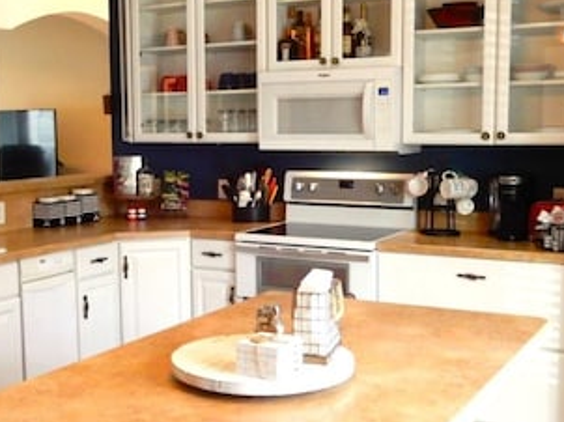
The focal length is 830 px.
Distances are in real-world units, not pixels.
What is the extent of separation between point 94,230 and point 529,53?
2.25 m

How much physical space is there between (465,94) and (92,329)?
2.10 meters

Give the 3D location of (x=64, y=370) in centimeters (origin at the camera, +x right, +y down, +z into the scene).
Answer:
(-47, 34, 176)

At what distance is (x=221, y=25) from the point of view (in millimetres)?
4537

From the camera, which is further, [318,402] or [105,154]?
[105,154]

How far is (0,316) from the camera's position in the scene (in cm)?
343

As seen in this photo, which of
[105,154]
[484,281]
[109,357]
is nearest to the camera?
[109,357]

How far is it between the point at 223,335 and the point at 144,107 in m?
2.86

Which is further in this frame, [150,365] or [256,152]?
[256,152]

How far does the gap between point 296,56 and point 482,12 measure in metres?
0.92

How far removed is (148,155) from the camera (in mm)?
4937

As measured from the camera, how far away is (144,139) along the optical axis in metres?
4.66

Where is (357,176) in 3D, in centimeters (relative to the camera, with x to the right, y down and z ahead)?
(37, -17, 420)

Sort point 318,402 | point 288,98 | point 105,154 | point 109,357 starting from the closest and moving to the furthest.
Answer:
point 318,402
point 109,357
point 288,98
point 105,154

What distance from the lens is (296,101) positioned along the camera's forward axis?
416 centimetres

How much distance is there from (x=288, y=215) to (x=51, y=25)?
469 cm

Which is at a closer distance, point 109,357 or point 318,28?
point 109,357

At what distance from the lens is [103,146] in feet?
26.4

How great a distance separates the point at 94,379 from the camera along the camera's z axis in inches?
67.4

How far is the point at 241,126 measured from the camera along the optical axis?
14.6ft

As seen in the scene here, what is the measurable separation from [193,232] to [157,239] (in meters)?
0.18

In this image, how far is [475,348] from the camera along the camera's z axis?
6.51 ft

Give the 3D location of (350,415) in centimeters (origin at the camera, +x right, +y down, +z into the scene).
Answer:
(12, 37, 151)
